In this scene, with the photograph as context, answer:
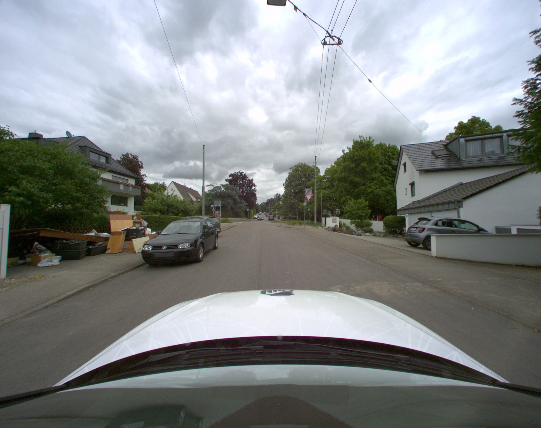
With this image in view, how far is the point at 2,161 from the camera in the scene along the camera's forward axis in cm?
496

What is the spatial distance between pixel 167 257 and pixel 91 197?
4.38 metres

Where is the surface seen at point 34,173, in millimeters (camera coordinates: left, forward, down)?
(6677, 5641, -1066)

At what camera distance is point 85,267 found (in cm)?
584

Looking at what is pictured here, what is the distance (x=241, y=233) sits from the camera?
1653cm

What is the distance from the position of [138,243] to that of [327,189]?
130 ft

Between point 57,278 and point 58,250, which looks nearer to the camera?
point 57,278

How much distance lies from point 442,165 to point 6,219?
76.7ft

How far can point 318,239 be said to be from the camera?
40.6 feet

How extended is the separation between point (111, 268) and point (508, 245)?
12984 millimetres

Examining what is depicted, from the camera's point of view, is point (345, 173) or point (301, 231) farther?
point (345, 173)

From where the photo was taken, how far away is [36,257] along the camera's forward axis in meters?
5.88

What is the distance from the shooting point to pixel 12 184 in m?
5.42

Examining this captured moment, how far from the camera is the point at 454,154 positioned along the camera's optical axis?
682 inches

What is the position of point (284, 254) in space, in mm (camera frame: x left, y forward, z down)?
(-391, 7625, 1557)

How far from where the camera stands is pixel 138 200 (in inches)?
2535

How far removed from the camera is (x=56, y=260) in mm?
5986

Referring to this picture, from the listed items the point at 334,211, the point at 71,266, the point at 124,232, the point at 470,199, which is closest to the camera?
the point at 71,266

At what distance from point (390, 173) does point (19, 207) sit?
44.3m

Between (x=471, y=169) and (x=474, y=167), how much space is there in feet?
1.23

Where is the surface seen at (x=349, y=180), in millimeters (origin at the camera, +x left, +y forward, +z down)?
(-11259, 30489, -4762)

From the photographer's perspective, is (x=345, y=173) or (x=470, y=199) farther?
(x=345, y=173)

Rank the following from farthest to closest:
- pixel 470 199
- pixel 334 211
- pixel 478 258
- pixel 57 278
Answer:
pixel 334 211, pixel 470 199, pixel 478 258, pixel 57 278
